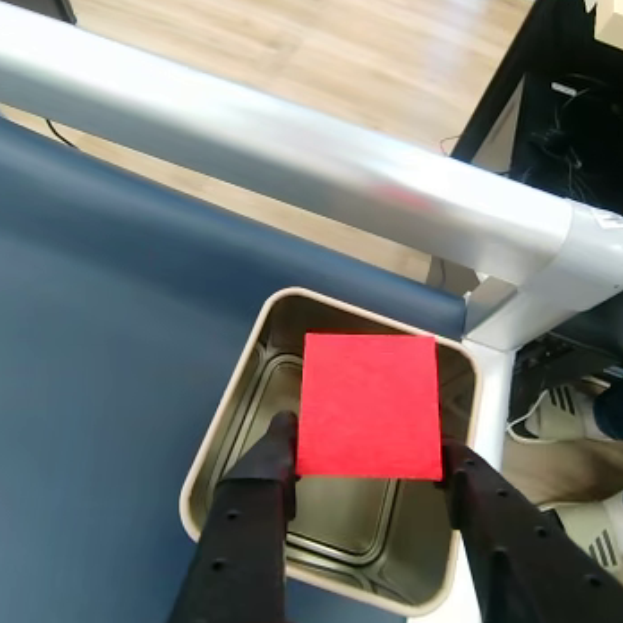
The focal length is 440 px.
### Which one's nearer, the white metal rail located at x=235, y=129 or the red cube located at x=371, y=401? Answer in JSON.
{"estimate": "red cube"}

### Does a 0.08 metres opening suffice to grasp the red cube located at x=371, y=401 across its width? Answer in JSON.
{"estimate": true}

